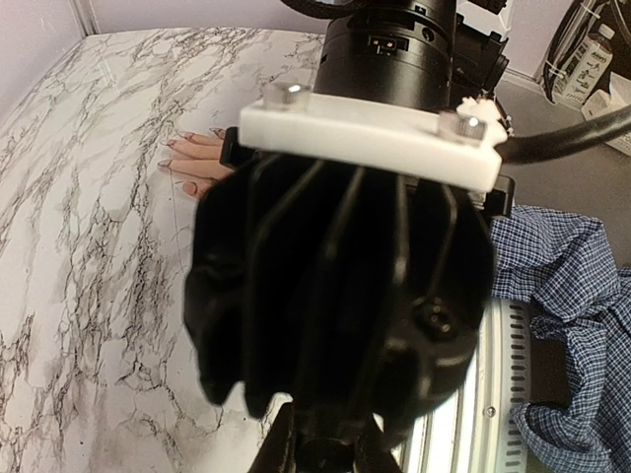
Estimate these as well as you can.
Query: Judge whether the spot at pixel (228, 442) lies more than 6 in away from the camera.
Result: yes
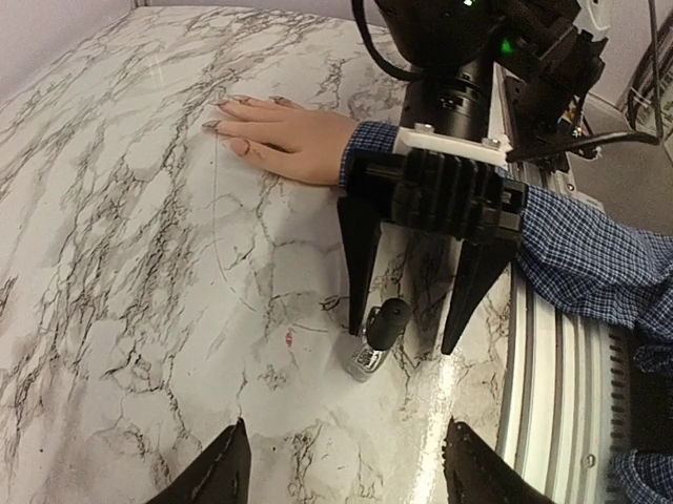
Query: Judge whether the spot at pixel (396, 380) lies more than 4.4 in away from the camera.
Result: yes
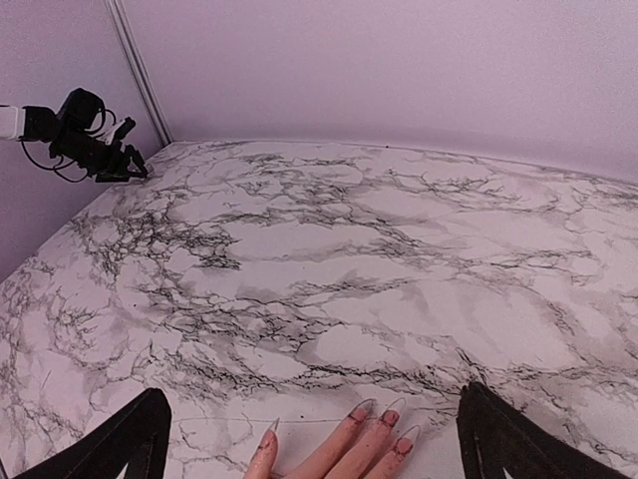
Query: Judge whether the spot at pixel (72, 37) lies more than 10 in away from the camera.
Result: yes
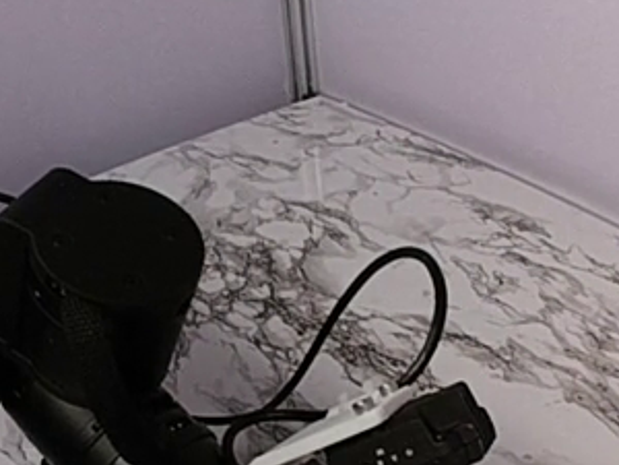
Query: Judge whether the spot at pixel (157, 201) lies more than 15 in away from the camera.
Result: no
